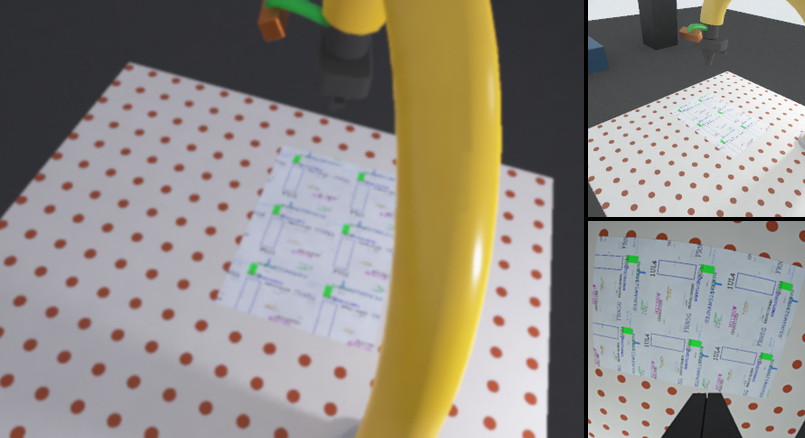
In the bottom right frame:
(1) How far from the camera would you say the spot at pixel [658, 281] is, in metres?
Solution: about 0.291 m
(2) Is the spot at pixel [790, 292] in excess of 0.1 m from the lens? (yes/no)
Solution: yes
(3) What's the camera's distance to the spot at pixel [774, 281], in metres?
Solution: about 0.268 m
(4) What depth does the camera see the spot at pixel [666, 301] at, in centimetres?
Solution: about 29.8 cm
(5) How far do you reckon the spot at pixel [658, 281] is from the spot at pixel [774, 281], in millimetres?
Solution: about 155 mm
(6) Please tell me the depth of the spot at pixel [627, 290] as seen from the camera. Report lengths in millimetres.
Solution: about 301 mm
